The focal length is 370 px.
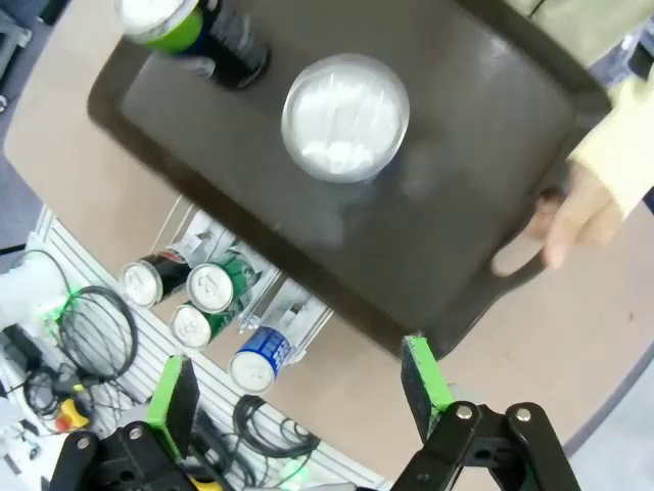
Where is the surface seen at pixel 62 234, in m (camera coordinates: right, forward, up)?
(-0.609, 0.703, 0.043)

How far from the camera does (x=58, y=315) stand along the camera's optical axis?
69.8 cm

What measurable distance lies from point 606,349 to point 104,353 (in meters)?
1.011

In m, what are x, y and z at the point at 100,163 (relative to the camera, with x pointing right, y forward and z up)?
(-0.364, 0.507, 0.145)

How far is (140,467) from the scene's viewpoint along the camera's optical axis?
7.7 centimetres

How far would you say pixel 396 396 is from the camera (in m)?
0.508

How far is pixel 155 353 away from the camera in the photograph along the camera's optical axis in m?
0.725

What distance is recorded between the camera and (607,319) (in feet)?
1.469

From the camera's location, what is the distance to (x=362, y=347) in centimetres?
50.1

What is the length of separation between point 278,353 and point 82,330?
632 millimetres

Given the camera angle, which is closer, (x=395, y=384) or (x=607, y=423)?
(x=395, y=384)

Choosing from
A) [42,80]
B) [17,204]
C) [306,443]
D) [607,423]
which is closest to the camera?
[42,80]

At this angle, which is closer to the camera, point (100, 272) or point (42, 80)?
point (42, 80)

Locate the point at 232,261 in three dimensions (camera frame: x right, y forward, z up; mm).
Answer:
(-105, 403, -9)

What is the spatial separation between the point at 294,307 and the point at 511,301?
29.7 centimetres

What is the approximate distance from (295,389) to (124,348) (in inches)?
18.00

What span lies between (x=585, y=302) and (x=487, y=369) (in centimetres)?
17.9

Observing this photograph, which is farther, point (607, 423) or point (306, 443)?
point (607, 423)

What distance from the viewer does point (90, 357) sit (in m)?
0.750

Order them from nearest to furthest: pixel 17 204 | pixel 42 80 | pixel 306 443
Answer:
1. pixel 42 80
2. pixel 306 443
3. pixel 17 204

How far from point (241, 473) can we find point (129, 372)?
34.9cm

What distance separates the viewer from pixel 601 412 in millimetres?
1295

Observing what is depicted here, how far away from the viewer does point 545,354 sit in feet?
1.540
